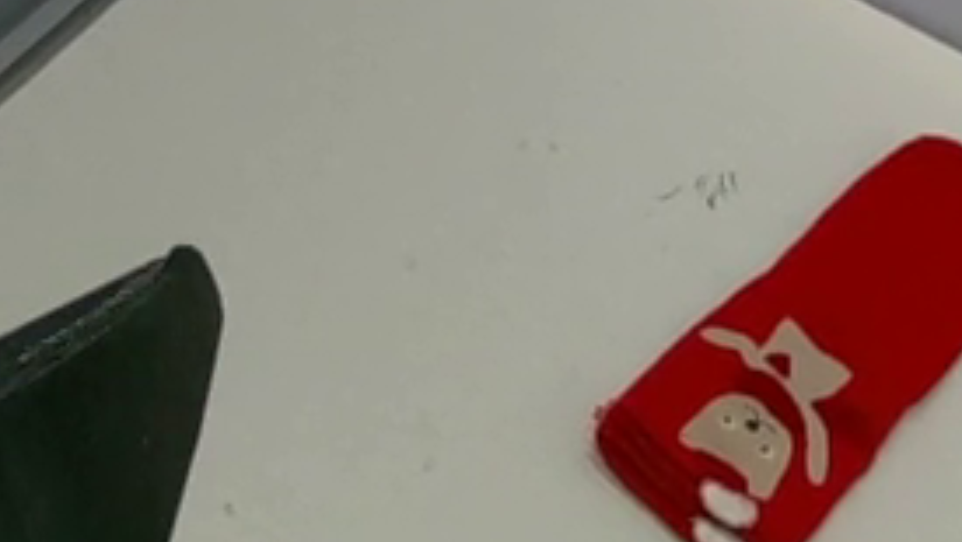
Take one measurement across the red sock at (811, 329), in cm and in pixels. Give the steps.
Real size ≈ 7.8 cm
Edges: (760, 278), (901, 419)
Size in the image = √((901 - 760)² + (419 - 278)²) = 199 px
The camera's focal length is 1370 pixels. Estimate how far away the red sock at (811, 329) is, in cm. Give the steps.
Distance from the camera = focal length × real size / size in the image = 1370 × 7.8 / 199 = 53.7 cm
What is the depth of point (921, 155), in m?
0.63
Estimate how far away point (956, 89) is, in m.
0.69
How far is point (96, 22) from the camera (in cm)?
54.0
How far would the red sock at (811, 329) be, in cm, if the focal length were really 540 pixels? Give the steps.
Distance from the camera = focal length × real size / size in the image = 540 × 7.8 / 199 = 21.2 cm
